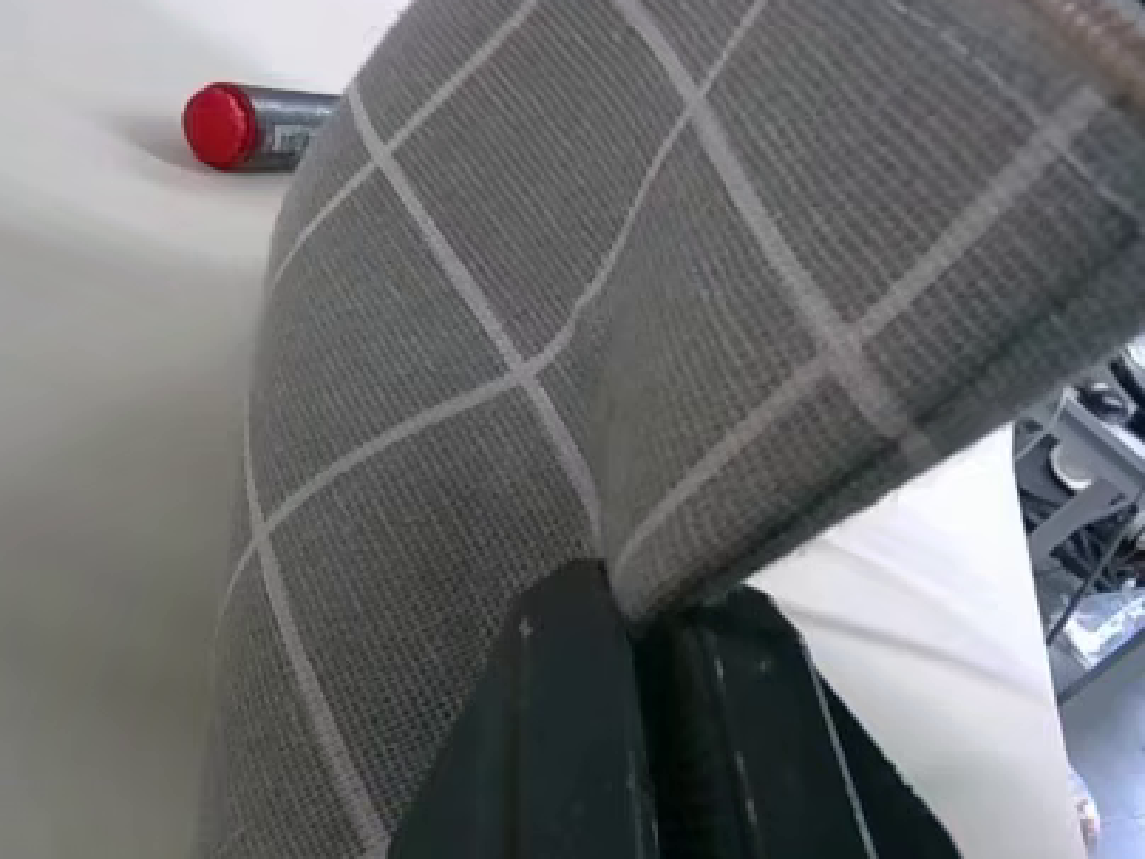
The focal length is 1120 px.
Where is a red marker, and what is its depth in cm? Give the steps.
Position in the image: (247, 120)
Edges: (253, 172), (262, 87)
Size in pixels = sqrt((262 - 253)**2 + (172 - 87)**2) = 85 px
True size ~ 1.9 cm
Depth = focal length * true size / size in pixels = 1120 * 1.9 / 85 = 25.0 cm
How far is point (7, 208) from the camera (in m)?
0.179
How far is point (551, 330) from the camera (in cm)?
11.6
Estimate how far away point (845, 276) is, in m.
0.075
